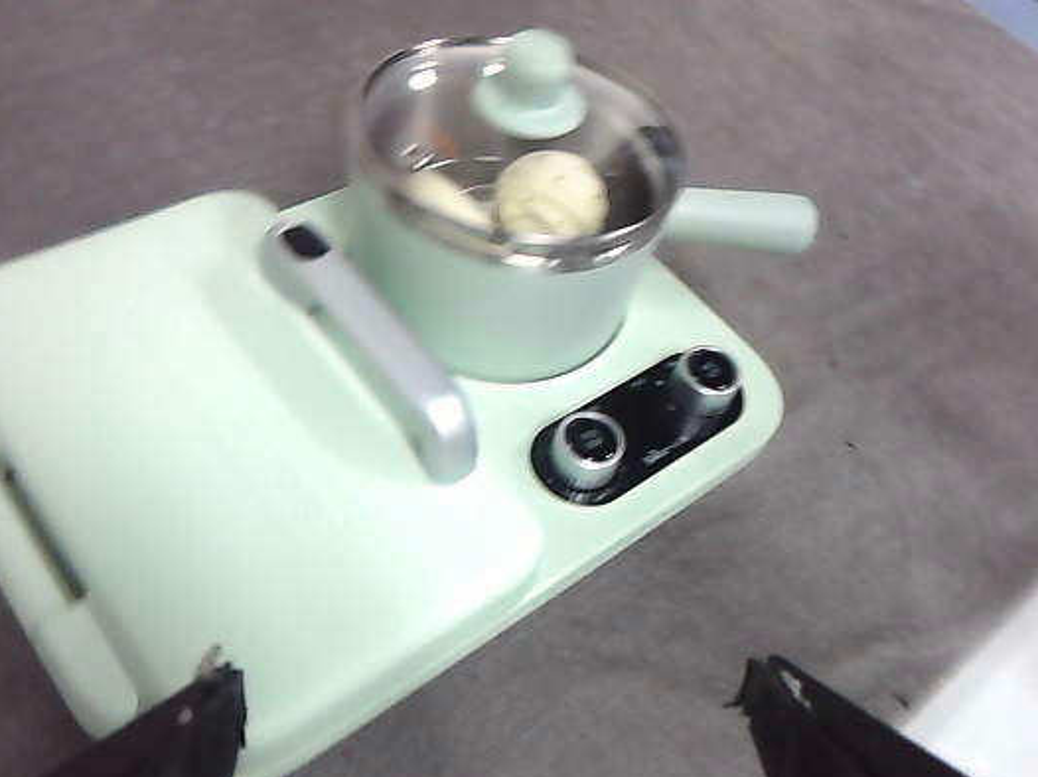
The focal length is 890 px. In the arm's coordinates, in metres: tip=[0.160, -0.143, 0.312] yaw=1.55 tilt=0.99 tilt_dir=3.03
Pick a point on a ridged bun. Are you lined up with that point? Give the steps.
Ridged bun: at (549, 194)
Spot straight below the gripper: below the picture
Gap right in the picture ≈ 0.042 m
Gap up in the picture ≈ 0.301 m
Picture right, in the arm's axes = (cos(yaw), sin(yaw)) = (cos(1.55), sin(1.55)) = (0.021, 1.000)
Picture up, in the arm's axes = (-sin(yaw), cos(yaw)) = (-1.000, 0.021)
Move = gap right × picture right + gap up × picture up = 0.042 × (0.021, 1.000) + 0.301 × (-1.000, 0.021) = (-0.300, 0.048) m
Goal = tip + move = (0.160, -0.143) + (-0.300, 0.048) = (-0.140, -0.095) m
Distance to move = √((-0.300)² + 0.048²) = 0.304 m
Lined up (within 0.02 m)? 0.304 ≥ 0.02, so no
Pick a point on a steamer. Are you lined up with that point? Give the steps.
Steamer: at (506, 294)
Spot straight below the gripper: below the picture
Gap right in the picture ≈ 0.023 m
Gap up in the picture ≈ 0.248 m
Picture right, in the arm's axes = (cos(yaw), sin(yaw)) = (cos(1.55), sin(1.55)) = (0.021, 1.000)
Picture up, in the arm's axes = (-sin(yaw), cos(yaw)) = (-1.000, 0.021)
Move = gap right × picture right + gap up × picture up = 0.023 × (0.021, 1.000) + 0.248 × (-1.000, 0.021) = (-0.248, 0.028) m
Goal = tip + move = (0.160, -0.143) + (-0.248, 0.028) = (-0.088, -0.115) m
Distance to move = √((-0.248)² + 0.028²) = 0.250 m
Lined up (within 0.02 m)? 0.250 ≥ 0.02, so no
